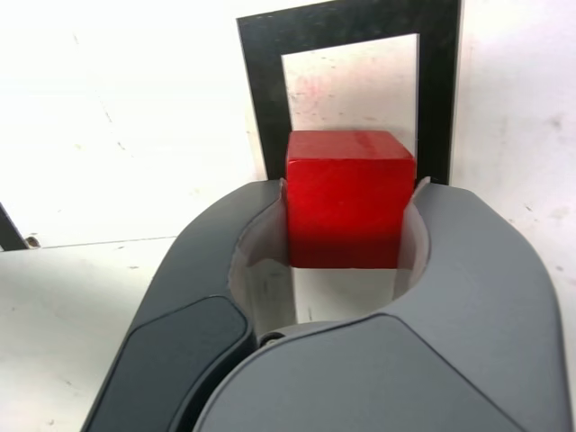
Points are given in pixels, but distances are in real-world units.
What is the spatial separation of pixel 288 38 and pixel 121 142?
10.5cm

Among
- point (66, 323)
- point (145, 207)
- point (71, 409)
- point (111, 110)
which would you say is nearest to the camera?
point (111, 110)

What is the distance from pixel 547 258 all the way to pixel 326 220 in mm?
170

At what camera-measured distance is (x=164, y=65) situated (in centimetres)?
17.0

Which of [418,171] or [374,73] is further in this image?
[418,171]

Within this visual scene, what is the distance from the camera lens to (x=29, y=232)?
0.743 feet

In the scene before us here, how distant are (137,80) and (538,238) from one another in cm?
23.6

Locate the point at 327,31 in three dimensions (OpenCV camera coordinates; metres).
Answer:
(0.019, -0.084, 0.158)

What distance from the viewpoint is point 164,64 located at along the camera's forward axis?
170mm

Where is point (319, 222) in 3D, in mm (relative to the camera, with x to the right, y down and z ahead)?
(11, 2, 115)

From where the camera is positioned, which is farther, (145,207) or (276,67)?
(145,207)

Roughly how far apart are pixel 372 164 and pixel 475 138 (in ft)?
0.327

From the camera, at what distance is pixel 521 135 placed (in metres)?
0.173

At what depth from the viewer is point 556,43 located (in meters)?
0.153

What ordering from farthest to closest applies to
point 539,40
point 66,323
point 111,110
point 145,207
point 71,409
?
point 71,409 → point 66,323 → point 145,207 → point 111,110 → point 539,40

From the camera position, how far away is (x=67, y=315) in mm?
262

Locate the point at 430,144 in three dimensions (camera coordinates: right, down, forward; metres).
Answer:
(0.074, -0.037, 0.179)

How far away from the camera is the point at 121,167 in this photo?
19.9 cm

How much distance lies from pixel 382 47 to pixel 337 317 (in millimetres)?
168

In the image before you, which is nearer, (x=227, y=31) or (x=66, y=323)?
(x=227, y=31)

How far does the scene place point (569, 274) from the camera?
210mm

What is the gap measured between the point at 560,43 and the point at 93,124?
228mm

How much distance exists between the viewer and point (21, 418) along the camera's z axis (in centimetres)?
33.8
